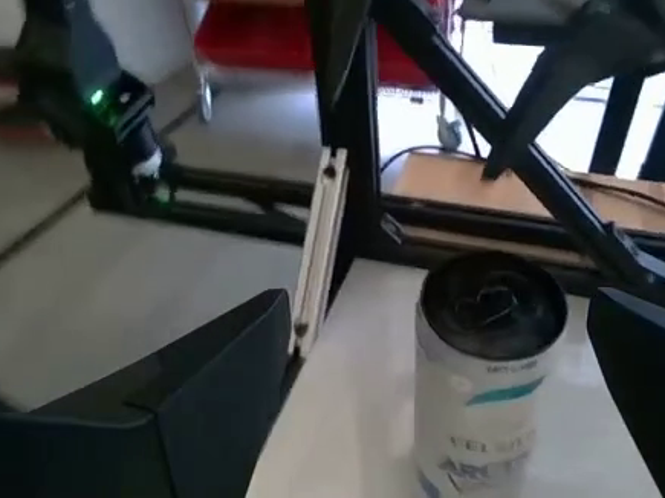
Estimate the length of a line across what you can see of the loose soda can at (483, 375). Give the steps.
Actual size ≈ 5.1 cm
Opposite edges: (414, 374), (545, 376)
Apparent size = √((545 − 414)² + (376 − 374)²) = 131 px
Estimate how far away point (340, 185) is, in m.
0.368
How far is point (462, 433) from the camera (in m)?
0.195
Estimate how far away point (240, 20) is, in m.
2.376
